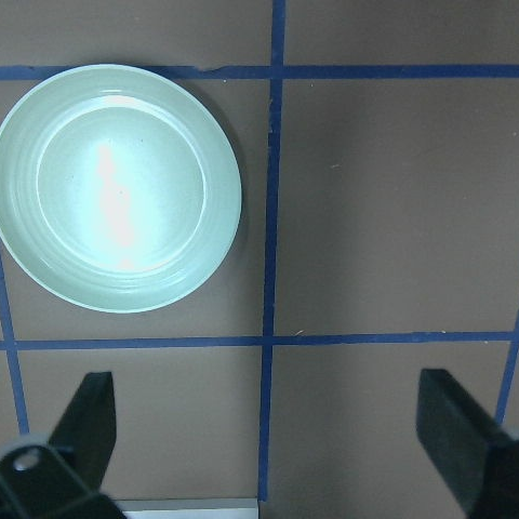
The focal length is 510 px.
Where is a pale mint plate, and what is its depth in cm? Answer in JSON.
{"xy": [114, 175], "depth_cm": 41.0}
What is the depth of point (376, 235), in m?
0.442
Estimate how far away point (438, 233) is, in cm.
44.3
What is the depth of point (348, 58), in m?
0.391
